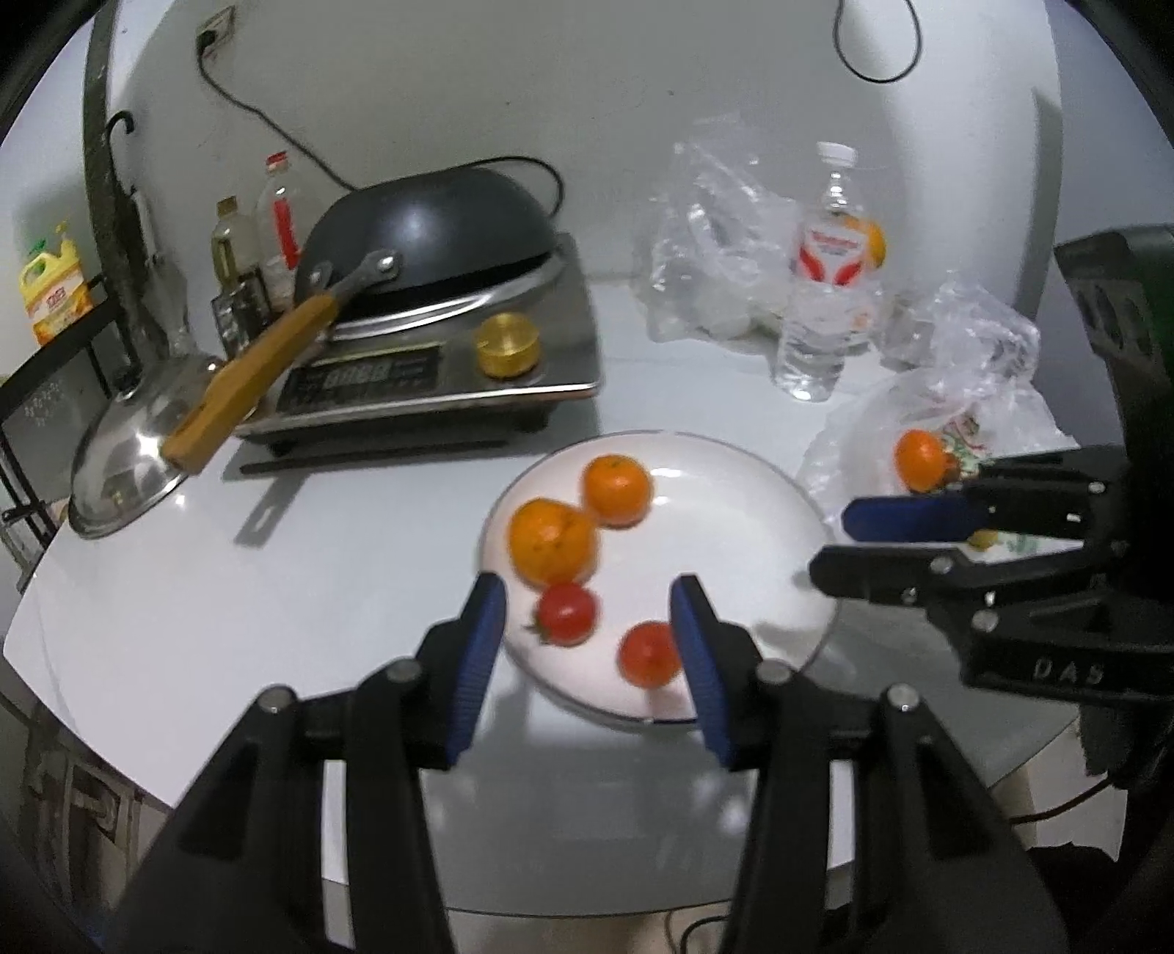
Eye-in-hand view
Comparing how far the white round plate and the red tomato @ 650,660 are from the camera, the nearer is the red tomato.
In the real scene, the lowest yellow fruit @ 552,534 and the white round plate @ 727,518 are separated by 11.2 centimeters, point to point.
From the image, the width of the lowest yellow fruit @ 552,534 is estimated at 4.1 centimeters.
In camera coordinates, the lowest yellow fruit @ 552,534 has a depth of 19.7 centimeters.
